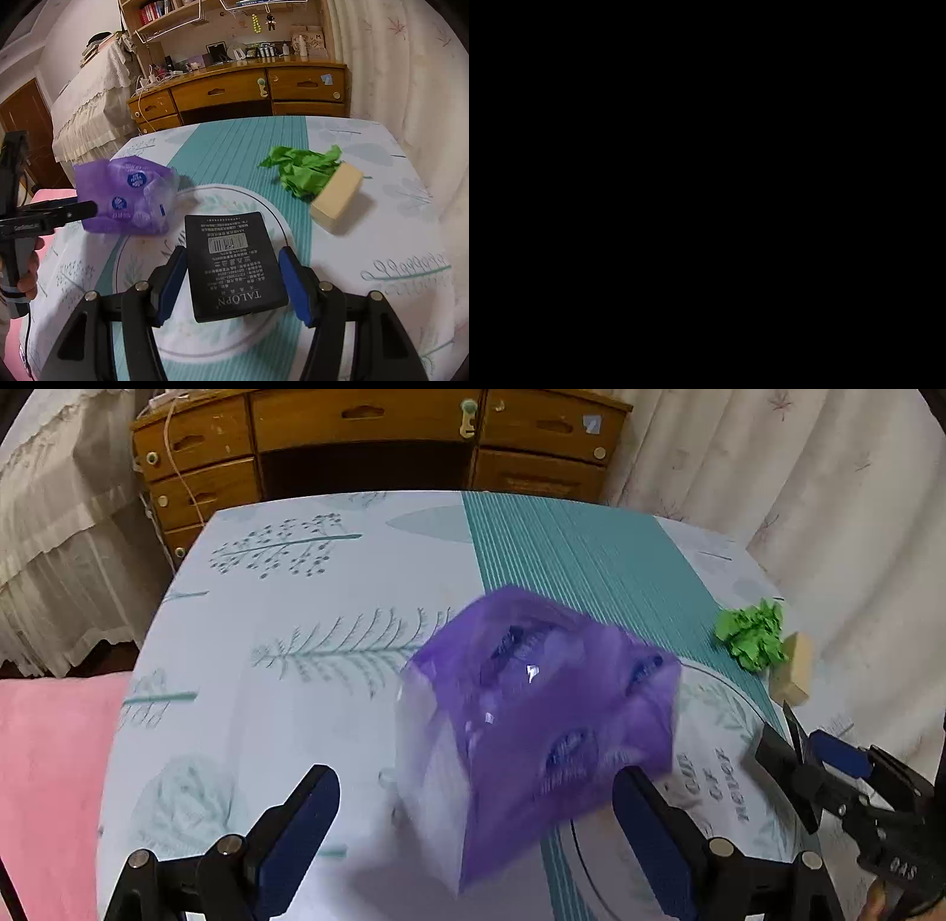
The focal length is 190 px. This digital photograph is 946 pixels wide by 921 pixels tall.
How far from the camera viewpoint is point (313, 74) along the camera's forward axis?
1.967 ft

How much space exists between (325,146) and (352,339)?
0.25 metres

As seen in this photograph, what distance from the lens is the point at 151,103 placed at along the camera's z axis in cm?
87.2

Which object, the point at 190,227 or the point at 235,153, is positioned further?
the point at 235,153

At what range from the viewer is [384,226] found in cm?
14.1

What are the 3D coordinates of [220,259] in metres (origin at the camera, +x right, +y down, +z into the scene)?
(-0.009, 0.043, 0.112)

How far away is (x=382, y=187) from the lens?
0.17 metres

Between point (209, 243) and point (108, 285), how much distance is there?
154mm

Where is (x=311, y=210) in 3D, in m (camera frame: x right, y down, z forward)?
(0.066, 0.016, 0.151)

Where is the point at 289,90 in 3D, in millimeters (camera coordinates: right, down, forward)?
(231, -425, 679)

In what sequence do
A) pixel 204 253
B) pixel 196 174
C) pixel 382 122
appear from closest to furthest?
1. pixel 204 253
2. pixel 196 174
3. pixel 382 122

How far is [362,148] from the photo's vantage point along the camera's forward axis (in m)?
0.23

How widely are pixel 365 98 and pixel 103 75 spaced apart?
4.607 ft

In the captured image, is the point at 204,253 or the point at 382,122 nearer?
the point at 204,253

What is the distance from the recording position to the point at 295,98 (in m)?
0.70

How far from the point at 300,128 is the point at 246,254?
0.26m

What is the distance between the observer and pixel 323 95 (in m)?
0.65

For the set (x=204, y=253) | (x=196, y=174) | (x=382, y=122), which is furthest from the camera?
(x=382, y=122)

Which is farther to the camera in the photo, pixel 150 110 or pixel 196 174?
pixel 150 110

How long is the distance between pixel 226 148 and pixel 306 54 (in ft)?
3.07

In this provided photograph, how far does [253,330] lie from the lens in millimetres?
111

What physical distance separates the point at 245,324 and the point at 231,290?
0.05 meters

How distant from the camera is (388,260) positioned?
0.12 m
